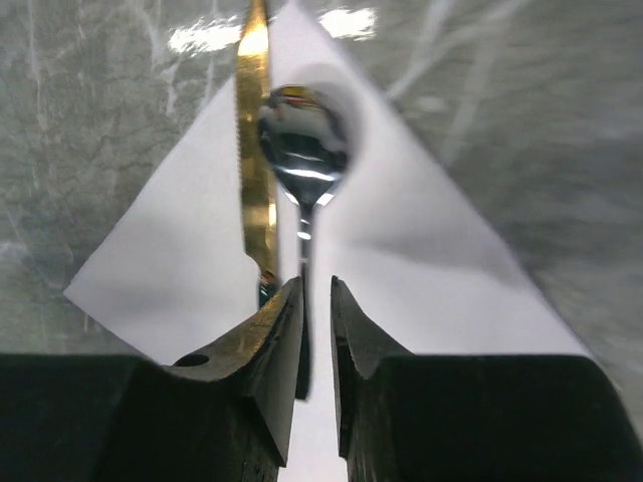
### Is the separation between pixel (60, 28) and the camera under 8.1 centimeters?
no

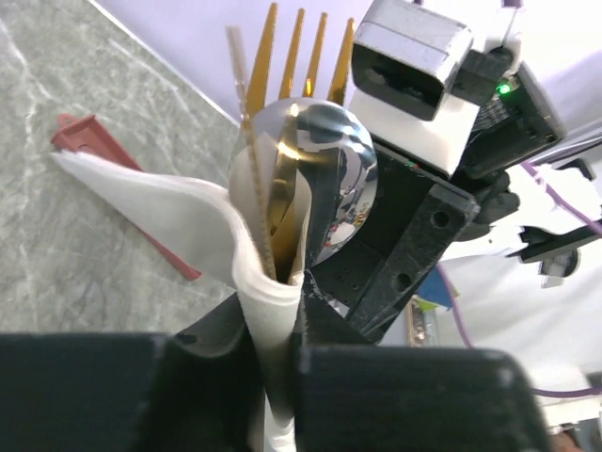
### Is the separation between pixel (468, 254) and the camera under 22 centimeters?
no

